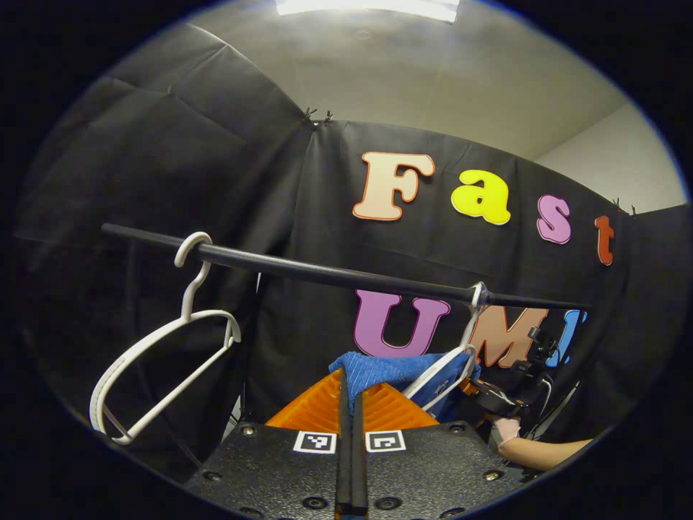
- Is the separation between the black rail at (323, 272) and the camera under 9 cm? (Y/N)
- N.
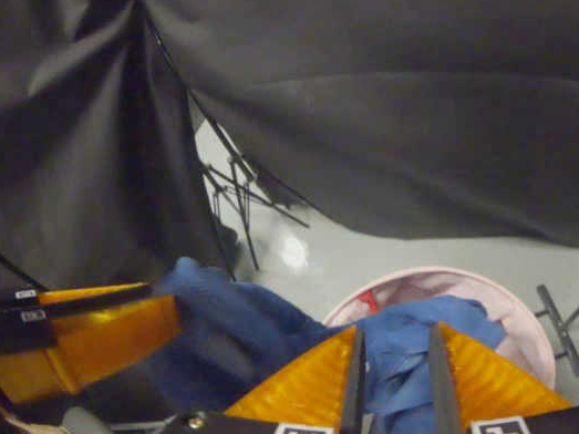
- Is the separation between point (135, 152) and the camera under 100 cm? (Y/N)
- Y.
